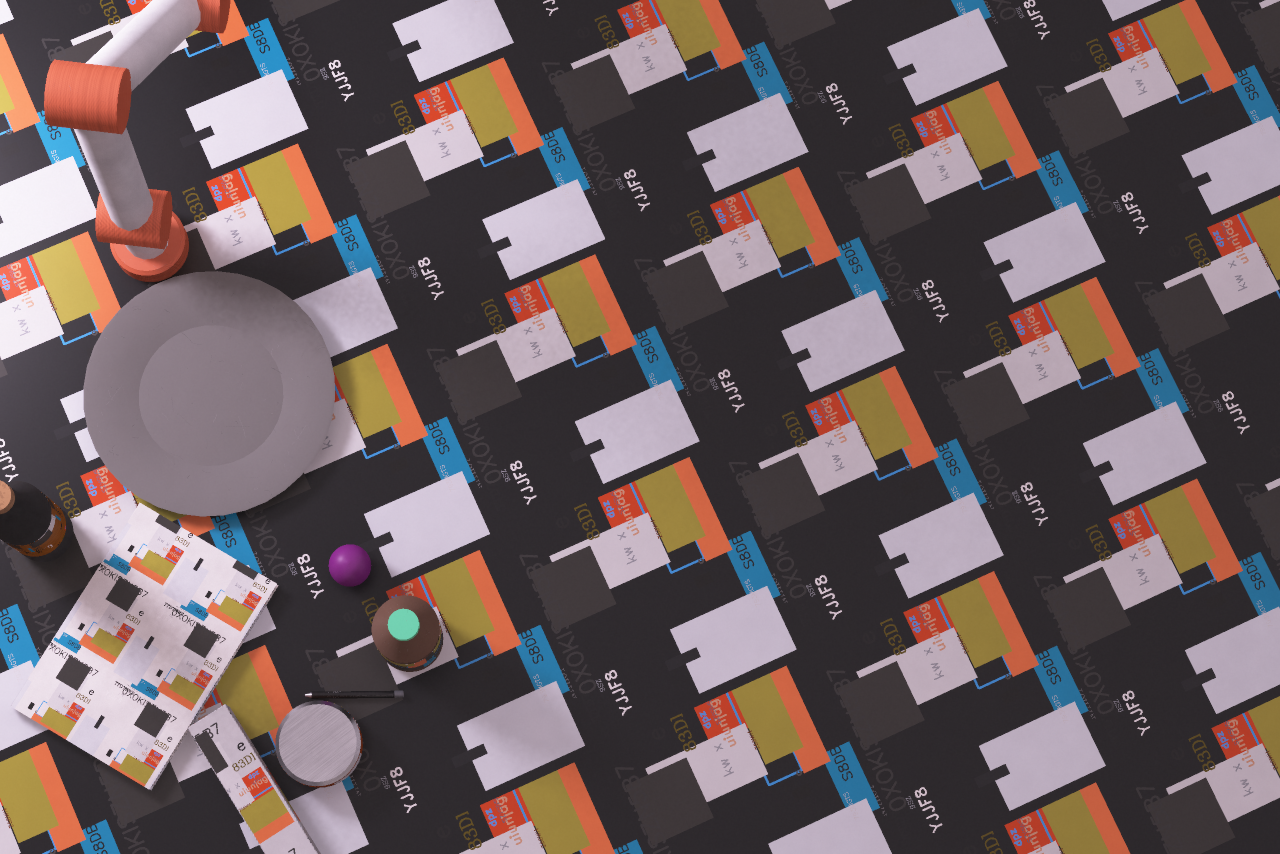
- Can you tell if pixel [923, 20] is more than 600 cm away from the camera?
- No.
- Can you tell if the pen seen at [355, 694] is more than 200 cm away from the camera?
- Yes.
- Can you tell if the plate seen at [209, 393] is more than 100 cm away from the camera?
- Yes.
- Can you tell if the ball seen at [349, 565] is more than 400 cm away from the camera?
- No.
- Can you tell if the book seen at [144, 646] is more than 200 cm away from the camera?
- Yes.
